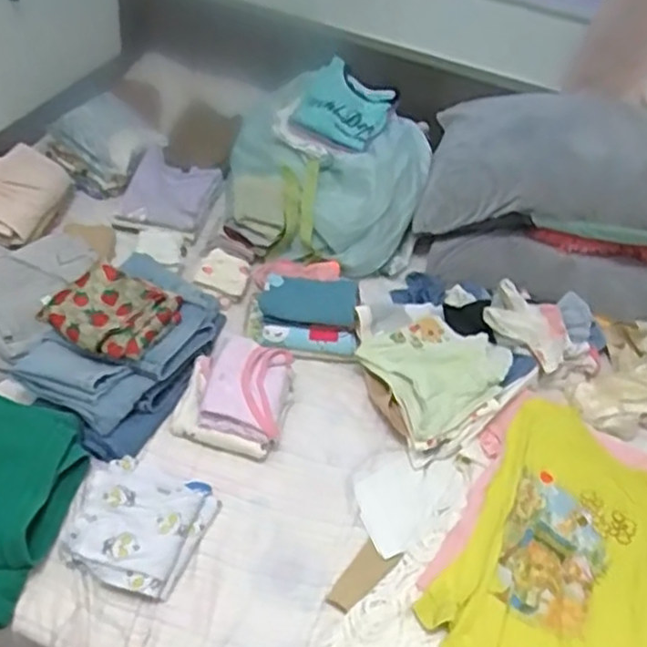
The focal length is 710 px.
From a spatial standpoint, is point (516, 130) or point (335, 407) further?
point (516, 130)

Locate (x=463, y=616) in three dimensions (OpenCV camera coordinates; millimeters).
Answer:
(182, 380, 918)

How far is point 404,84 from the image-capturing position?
1571mm

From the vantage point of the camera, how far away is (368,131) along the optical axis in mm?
1373

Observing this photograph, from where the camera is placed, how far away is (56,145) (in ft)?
4.86

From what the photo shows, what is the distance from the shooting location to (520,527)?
1038 millimetres

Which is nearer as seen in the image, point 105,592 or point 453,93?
point 105,592

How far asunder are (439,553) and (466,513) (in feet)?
0.25

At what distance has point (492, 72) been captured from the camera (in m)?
1.56

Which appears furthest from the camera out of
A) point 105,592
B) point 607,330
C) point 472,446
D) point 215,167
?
point 215,167

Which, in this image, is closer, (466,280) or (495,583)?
(495,583)

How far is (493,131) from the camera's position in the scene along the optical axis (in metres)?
1.44

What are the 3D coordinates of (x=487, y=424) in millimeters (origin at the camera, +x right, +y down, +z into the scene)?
(259, 159, 1114)

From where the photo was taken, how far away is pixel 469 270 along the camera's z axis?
139.5cm

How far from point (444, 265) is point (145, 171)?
26.13 inches

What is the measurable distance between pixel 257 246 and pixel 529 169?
1.755 ft

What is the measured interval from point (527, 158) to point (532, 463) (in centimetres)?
57.6

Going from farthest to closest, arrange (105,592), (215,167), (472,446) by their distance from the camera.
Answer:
(215,167) > (472,446) > (105,592)

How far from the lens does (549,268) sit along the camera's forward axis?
1.32 meters

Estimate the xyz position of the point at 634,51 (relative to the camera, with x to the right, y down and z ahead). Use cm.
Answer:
(63.4, -55.5, 144.0)

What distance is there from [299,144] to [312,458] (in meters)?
0.63

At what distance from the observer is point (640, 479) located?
3.658 feet

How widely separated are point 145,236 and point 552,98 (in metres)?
0.88
